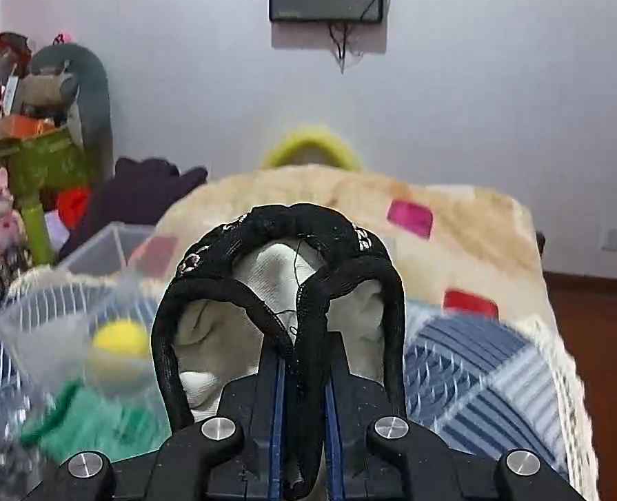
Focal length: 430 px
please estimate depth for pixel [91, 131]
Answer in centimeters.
Roughly 155.0 cm.
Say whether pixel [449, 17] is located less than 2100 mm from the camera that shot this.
yes
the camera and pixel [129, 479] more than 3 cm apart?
yes
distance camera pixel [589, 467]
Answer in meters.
Close to 0.200 m.
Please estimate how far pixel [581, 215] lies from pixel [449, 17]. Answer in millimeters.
The distance is about 910 mm.
